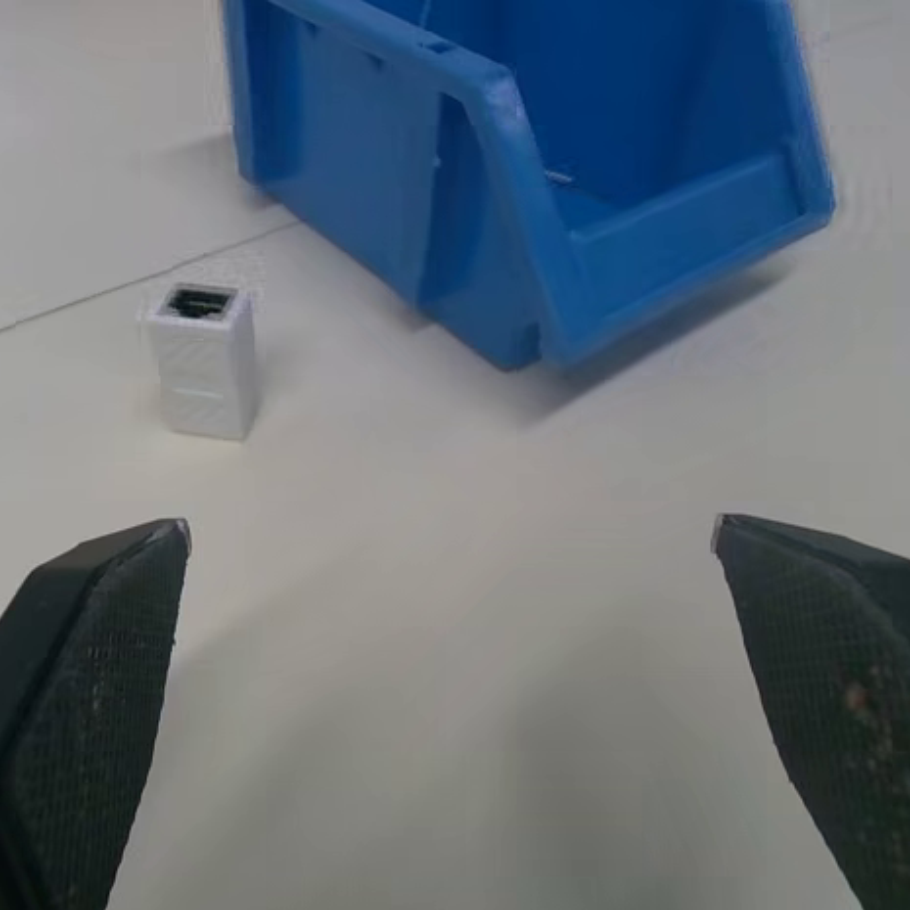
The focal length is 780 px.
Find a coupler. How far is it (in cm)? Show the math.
Pixel: (202, 361)
Opposite edges: (197, 283), (205, 436)
Size in pixels = √((205 - 197)² + (436 - 283)²) = 153 px
Actual size ≈ 3.8 cm
Depth = focal length · actual size / size in pixels = 780 · 3.8 / 153 = 19.4 cm
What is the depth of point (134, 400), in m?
0.203
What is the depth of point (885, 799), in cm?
6.7
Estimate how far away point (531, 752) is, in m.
0.136
